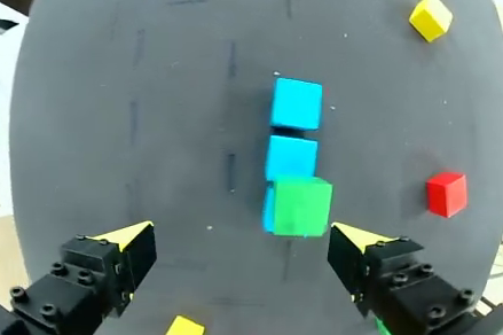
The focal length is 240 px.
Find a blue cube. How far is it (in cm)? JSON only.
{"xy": [297, 99], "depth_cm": 15.3}
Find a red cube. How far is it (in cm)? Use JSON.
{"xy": [445, 187], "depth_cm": 14.4}
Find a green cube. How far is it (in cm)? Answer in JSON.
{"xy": [303, 199], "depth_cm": 12.4}
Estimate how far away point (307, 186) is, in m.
0.124
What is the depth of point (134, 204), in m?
0.190
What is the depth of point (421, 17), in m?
0.156
